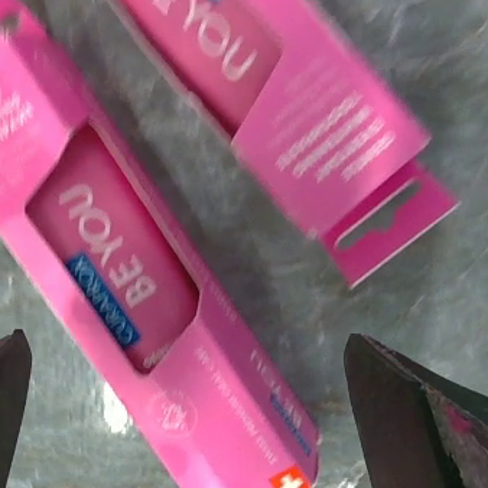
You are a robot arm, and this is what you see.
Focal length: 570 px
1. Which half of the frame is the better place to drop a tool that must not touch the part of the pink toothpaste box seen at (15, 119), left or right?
right
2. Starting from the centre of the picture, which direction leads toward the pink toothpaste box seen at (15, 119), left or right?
left
